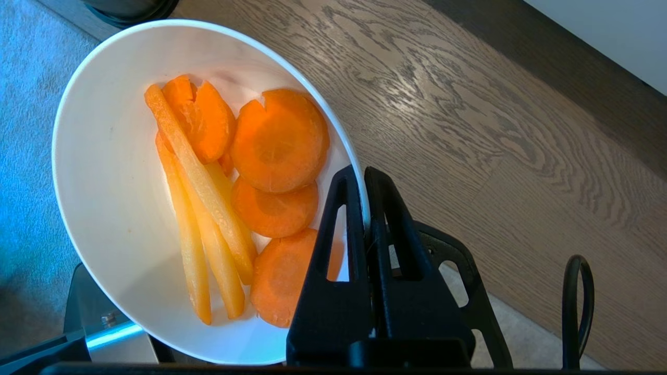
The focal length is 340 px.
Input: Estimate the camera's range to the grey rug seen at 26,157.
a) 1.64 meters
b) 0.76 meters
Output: b)
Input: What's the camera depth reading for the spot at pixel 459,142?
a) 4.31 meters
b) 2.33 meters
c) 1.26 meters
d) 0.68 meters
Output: d)
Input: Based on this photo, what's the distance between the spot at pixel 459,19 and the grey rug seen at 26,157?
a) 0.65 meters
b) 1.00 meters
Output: b)
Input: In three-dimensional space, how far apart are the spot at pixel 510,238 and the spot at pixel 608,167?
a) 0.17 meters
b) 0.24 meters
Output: b)
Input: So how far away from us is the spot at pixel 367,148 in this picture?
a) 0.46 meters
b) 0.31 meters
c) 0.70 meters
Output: c)
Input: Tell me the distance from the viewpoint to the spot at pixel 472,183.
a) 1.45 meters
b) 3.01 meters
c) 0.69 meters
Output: c)
